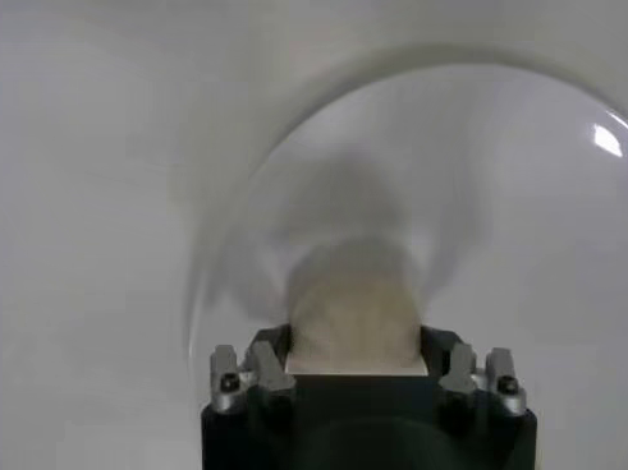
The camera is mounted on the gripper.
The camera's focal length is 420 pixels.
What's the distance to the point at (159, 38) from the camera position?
Roughly 237 millimeters from the viewpoint.

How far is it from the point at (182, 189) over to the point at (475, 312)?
They're about 186 millimeters apart.

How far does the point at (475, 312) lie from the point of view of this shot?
248 millimeters or so.

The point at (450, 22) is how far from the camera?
I'd say 249 millimeters.

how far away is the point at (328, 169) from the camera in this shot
228 millimeters, roughly.

